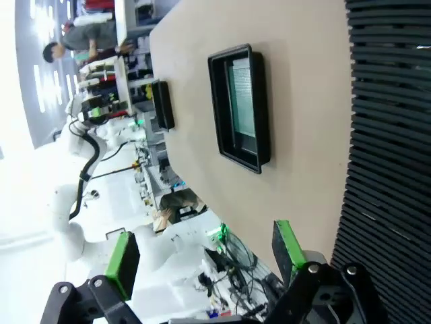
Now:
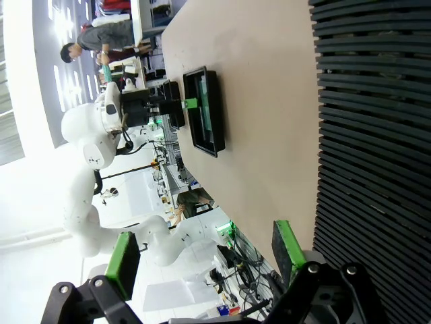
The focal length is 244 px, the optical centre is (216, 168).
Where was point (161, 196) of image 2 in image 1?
[144, 198]
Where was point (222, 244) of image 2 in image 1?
[212, 248]
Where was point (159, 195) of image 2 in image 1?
[142, 197]
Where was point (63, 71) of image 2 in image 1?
[43, 70]
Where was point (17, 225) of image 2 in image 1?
out of view
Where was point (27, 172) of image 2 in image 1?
[7, 174]
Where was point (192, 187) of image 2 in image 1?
[175, 189]
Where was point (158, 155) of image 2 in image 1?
[140, 156]
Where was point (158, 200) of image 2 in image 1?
[140, 202]
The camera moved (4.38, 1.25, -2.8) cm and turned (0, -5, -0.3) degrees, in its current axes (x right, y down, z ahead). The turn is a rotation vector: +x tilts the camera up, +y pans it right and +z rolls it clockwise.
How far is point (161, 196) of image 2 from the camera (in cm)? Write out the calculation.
In image 1: (144, 198)
Lens distortion: small
With the camera's turn undone = (144, 198) rotated by (0, 5, 0.3) degrees = (166, 197)
Shift in x = 166 − 161 = 5 px, too small to triangulate
Depth ≈ 268.9 cm
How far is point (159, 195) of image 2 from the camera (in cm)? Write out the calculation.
In image 1: (142, 197)
Lens distortion: small
With the camera's turn undone = (142, 197) rotated by (0, 5, 0.3) degrees = (165, 196)
Shift in x = 165 − 159 = 6 px, too small to triangulate
Depth ≈ 269.4 cm
